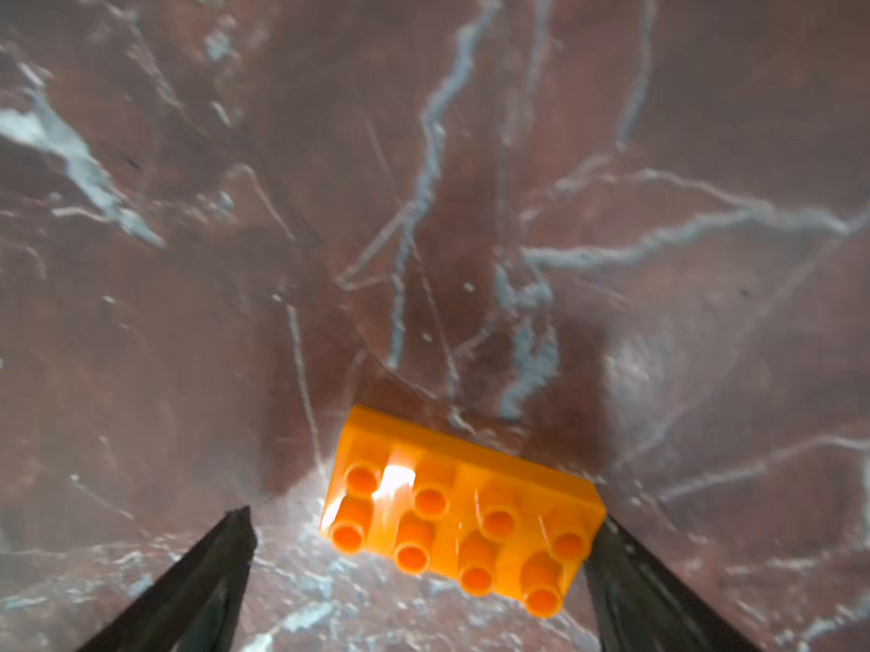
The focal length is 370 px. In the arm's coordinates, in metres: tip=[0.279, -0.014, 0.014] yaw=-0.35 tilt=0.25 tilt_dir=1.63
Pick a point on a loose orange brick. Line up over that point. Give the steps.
Loose orange brick: pixel (459, 519)
Going straight down, the gripper lands at: (415, 529)
Error right in the picture ≈ 0.011 m
Error up in the picture ≈ 0.009 m
Picture right, in the arm's axes = (cos(yaw), sin(yaw)) = (cos(-0.35), sin(-0.35)) = (0.939, -0.343)
Picture up, in the arm's axes = (-sin(yaw), cos(yaw)) = (0.343, 0.939)
Move = error right * picture right + error up * picture up = 0.011 * (0.939, -0.343) + 0.009 * (0.343, 0.939) = (0.013, 0.005) m
Goal = tip + move = (0.279, -0.014) + (0.013, 0.005) = (0.292, -0.009) m
Length of the move = sqrt(0.013^2 + 0.005^2) = 0.014 m
Lined up already (within 0.02 m)? 0.014 < 0.02, so yes
